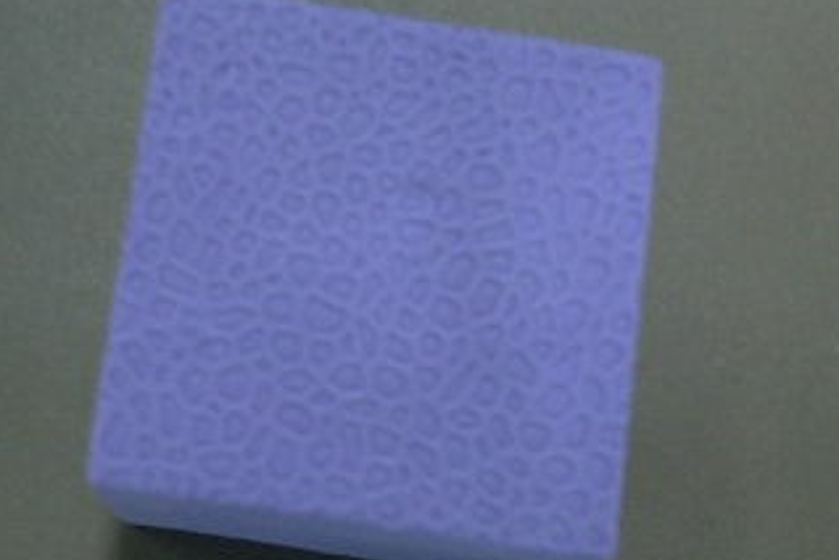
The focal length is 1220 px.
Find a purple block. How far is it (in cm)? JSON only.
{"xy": [386, 339], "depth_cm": 13.9}
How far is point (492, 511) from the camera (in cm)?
13.6
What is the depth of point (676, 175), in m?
0.206
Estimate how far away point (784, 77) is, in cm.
20.9
